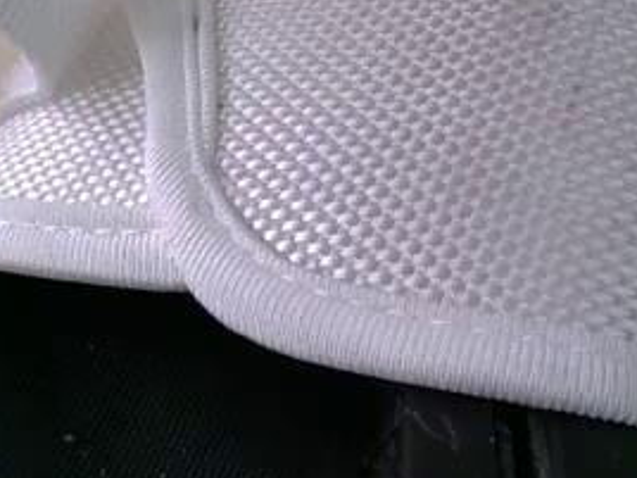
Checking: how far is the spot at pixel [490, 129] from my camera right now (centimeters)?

~7.7 centimeters

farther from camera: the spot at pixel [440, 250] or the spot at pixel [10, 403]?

The spot at pixel [10, 403]

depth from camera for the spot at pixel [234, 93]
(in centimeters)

~8.6 centimeters

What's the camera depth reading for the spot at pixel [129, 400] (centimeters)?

~9.6 centimeters

